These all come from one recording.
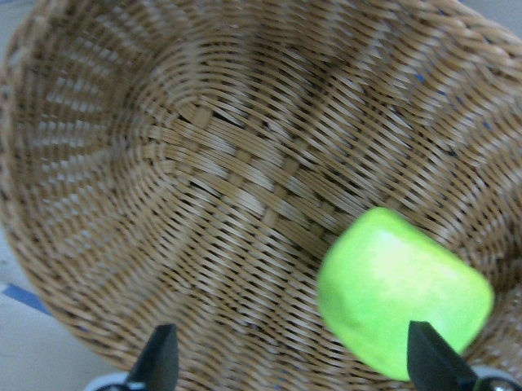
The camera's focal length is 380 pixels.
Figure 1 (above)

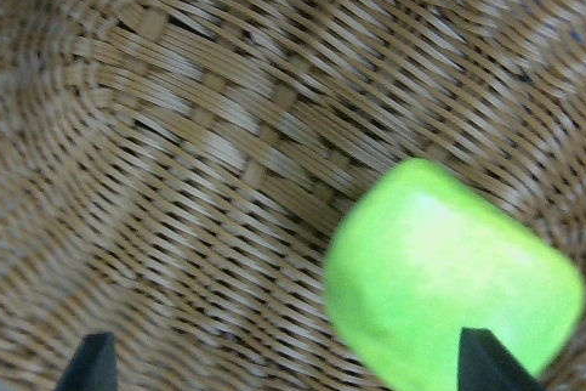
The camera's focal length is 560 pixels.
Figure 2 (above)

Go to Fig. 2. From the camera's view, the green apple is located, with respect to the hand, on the right.
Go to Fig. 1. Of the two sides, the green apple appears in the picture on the right.
